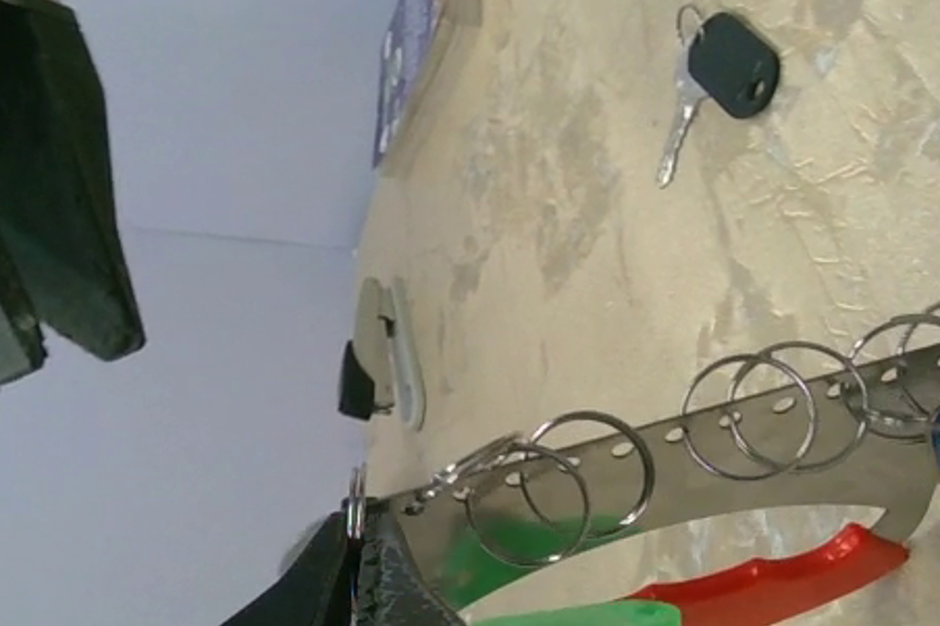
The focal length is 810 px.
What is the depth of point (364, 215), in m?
0.92
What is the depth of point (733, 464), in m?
0.15
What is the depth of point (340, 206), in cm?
90.9
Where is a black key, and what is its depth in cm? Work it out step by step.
Position in the image: (733, 63)
Edge pixels: (708, 94), (760, 38)
Span in the image = √((760 - 708)² + (94 - 38)²) = 76 px
Physical span ≈ 2.3 cm
Depth = focal length × physical span / span in the image = 810 × 2.3 / 76 = 24.5 cm
